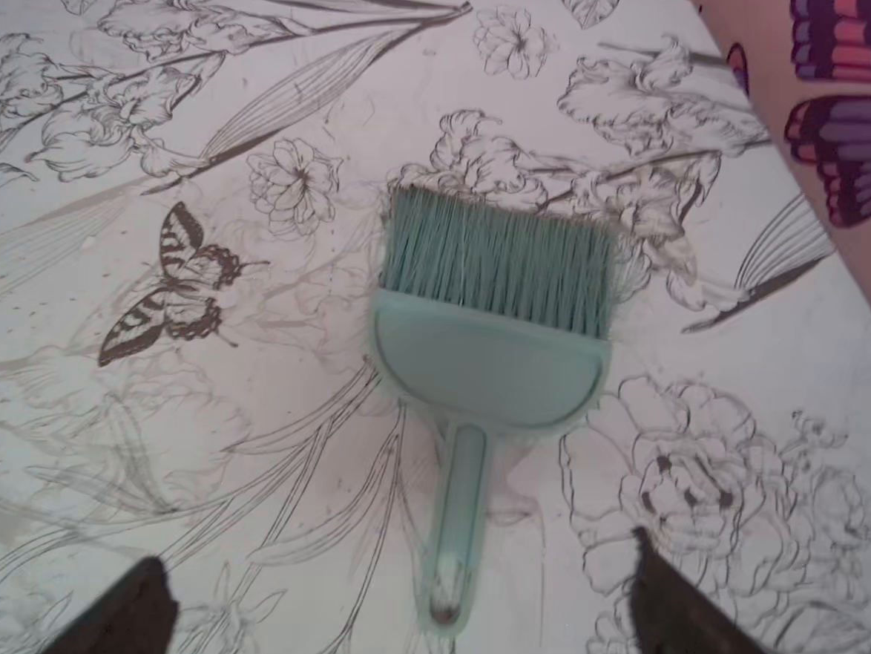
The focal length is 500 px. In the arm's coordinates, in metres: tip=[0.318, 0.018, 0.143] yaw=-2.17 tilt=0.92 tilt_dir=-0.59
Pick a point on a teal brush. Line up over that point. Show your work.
Teal brush: pixel (491, 327)
Spot straight below the gripper: (406, 573)
Offset right in the image ≈ 0.042 m
Offset up in the image ≈ 0.103 m
Image right, in the arm's axes = (cos(yaw), sin(yaw)) = (cos(-2.17), sin(-2.17)) = (-0.564, -0.826)
Image up, in the arm's axes = (-sin(yaw), cos(yaw)) = (0.826, -0.564)
Move = offset right * image right + offset up * image up = 0.042 * (-0.564, -0.826) + 0.103 * (0.826, -0.564) = (0.061, -0.093) m
New position = tip + move = (0.318, 0.018) + (0.061, -0.093) = (0.379, -0.075) m
Length of the move = sqrt(0.061^2 + (-0.093)^2) = 0.111 m
Lined up already (within 0.02 m)? 0.111 >= 0.02, so no
